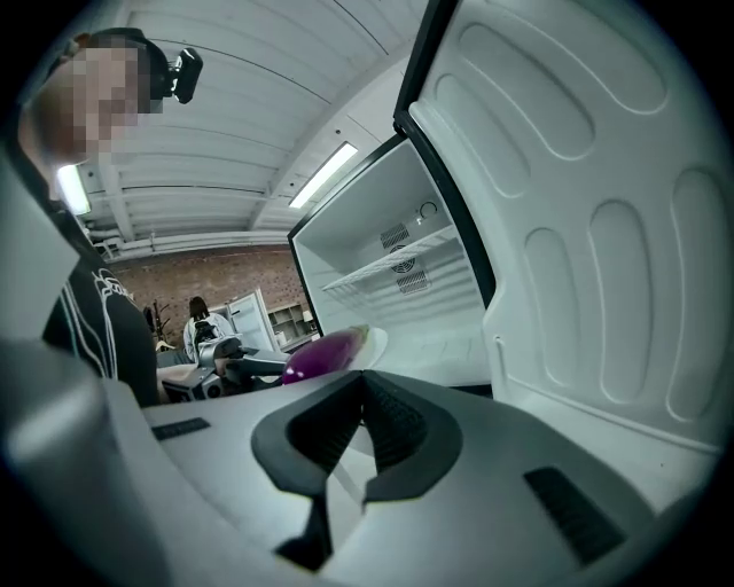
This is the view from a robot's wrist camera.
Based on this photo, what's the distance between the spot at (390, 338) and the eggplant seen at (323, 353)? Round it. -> about 44 centimeters
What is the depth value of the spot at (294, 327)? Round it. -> about 299 centimeters
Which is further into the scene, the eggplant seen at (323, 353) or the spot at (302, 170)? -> the spot at (302, 170)
